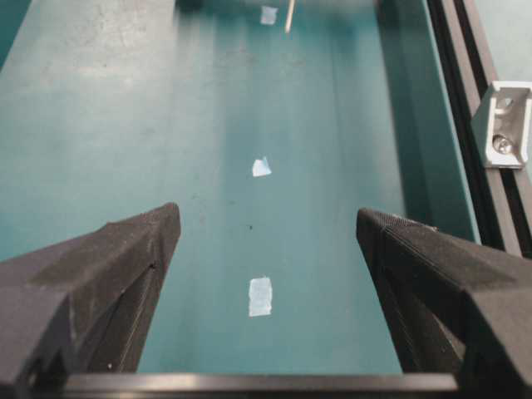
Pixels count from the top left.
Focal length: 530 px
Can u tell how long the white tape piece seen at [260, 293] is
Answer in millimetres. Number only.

17

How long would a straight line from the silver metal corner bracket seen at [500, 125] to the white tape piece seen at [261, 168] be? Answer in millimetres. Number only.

117

